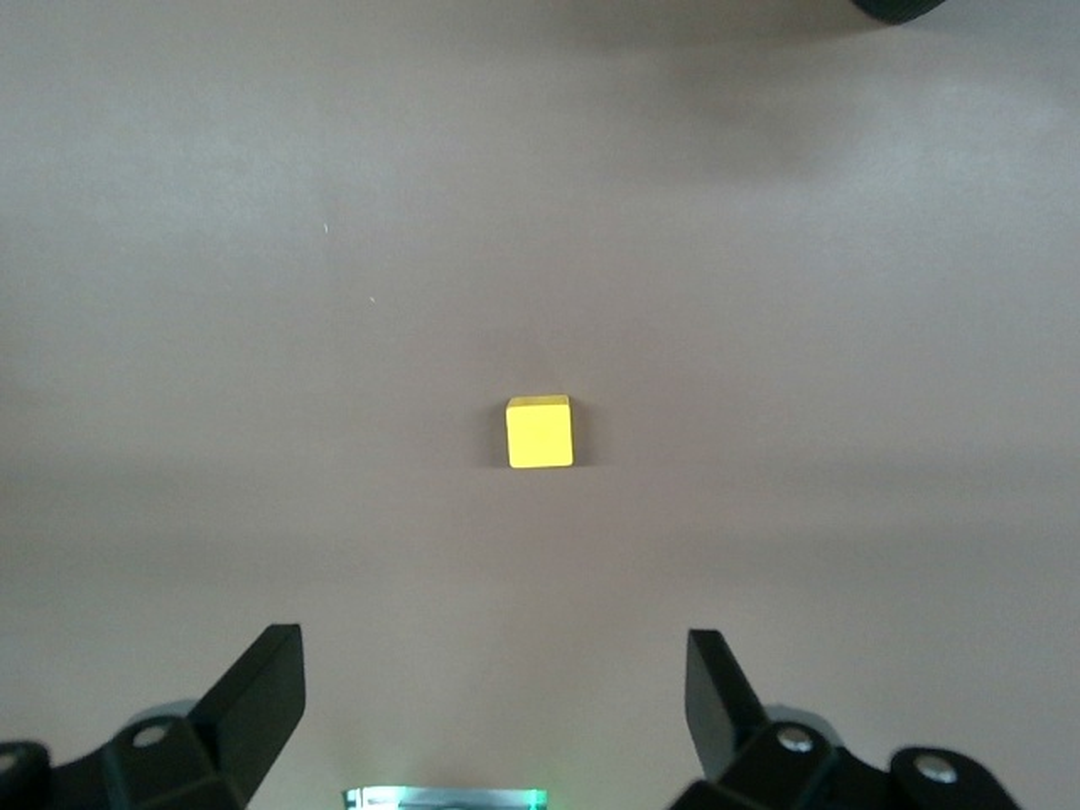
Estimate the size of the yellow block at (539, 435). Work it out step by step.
Actual span ≈ 5.6 cm
Opposite edges: (538, 397), (541, 468)
Span in pixels = √((541 − 538)² + (468 − 397)²) = 71 px
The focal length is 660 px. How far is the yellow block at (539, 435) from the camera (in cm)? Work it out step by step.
Depth = focal length × actual span / span in pixels = 660 × 5.6 / 71 = 52.1 cm
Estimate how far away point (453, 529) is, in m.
0.579
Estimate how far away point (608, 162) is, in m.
0.520
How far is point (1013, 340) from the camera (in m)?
0.534
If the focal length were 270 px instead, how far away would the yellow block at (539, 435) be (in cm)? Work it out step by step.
Depth = focal length × actual span / span in pixels = 270 × 5.6 / 71 = 21.3 cm
